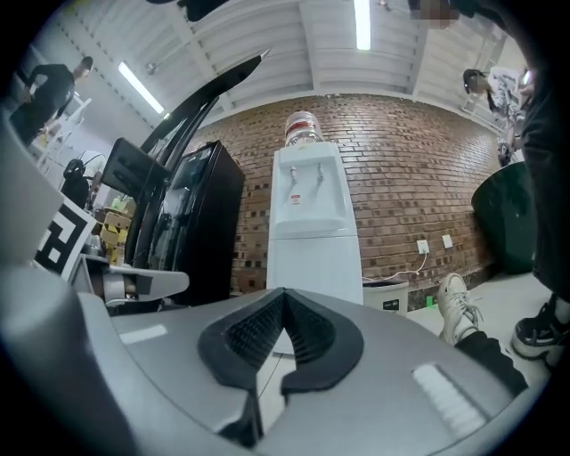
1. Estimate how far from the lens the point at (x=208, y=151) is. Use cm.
70.1 cm.
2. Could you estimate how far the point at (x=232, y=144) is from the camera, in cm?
132.7 cm.
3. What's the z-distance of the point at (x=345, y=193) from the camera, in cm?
44.5 cm.
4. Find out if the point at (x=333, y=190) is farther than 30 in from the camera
No.
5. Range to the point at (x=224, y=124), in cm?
158.6 cm.
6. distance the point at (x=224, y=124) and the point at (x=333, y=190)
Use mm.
2030 mm.
